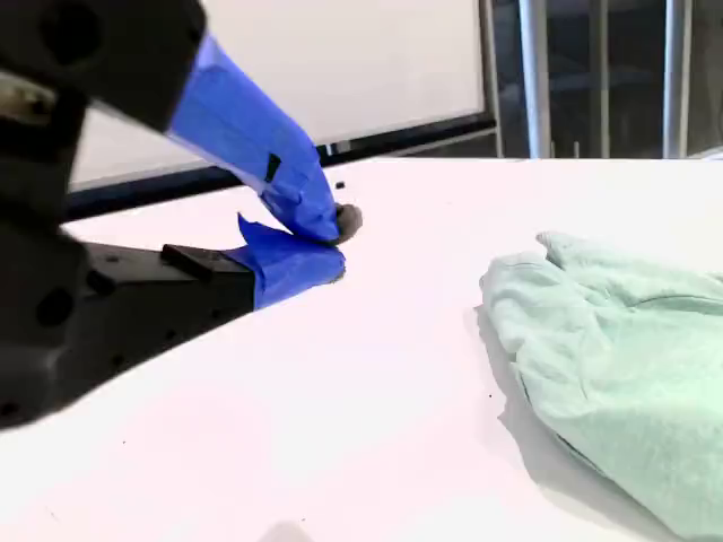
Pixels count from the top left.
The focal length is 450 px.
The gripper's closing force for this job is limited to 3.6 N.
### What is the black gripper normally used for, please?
Grasping and holding objects

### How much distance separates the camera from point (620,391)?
12.8cm

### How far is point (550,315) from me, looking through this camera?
16.7cm

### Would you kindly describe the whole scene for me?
A black gripper with blue-covered fingertips reaches in from the left over a white surface. A pale green piece of fabric lies crumpled on the right. Behind them are a white panel with a dark lower edge and some vertical metal bars.

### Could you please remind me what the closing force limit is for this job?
The closing force limit is 3.6 N.

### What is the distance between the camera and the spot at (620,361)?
14.3cm

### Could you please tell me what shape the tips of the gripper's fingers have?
Narrow and tapered

